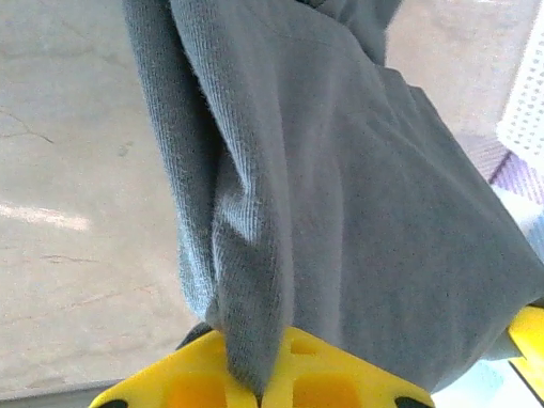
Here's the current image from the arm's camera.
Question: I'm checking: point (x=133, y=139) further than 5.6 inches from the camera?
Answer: yes

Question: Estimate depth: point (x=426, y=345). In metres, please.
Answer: 0.184 metres

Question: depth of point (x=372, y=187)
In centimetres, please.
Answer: 19.6 centimetres

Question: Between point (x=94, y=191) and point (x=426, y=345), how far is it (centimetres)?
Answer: 17.9 centimetres

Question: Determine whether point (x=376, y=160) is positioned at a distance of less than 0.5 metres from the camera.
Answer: yes

